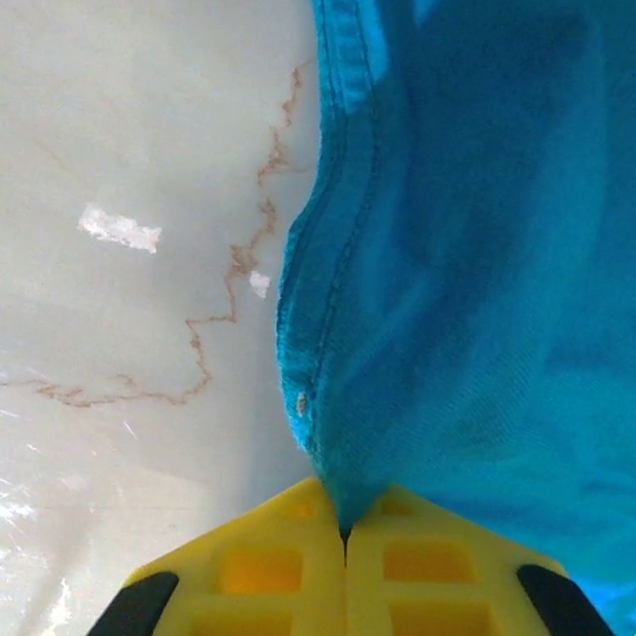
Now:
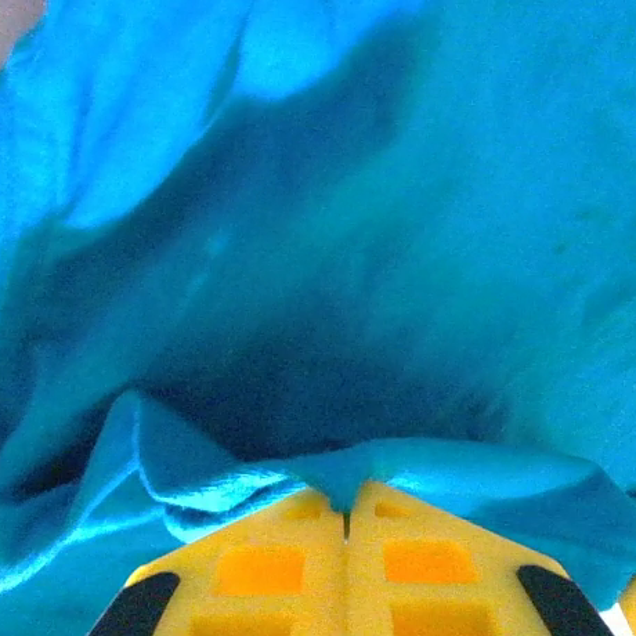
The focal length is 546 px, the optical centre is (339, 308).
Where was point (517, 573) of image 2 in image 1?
on the gripper
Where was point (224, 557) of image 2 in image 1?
on the gripper
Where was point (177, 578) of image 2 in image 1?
on the gripper
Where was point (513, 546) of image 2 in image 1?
on the gripper
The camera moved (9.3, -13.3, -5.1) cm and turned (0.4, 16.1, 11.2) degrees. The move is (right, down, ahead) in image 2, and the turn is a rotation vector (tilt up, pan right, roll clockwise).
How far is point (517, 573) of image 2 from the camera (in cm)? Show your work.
Match in image 1: it moves with the camera, so can't triangulate
Depth ≈ 6.2 cm
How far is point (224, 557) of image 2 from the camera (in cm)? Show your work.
Match in image 1: it moves with the camera, so can't triangulate
Depth ≈ 6.7 cm
